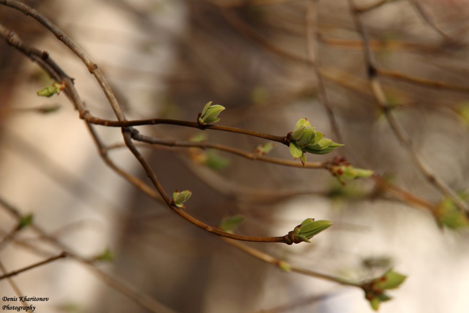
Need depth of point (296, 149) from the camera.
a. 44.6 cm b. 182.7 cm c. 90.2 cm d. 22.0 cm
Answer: d.
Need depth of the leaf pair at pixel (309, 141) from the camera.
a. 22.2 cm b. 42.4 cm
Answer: a.
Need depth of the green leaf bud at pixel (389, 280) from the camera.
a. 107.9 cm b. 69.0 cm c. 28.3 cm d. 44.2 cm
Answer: c.
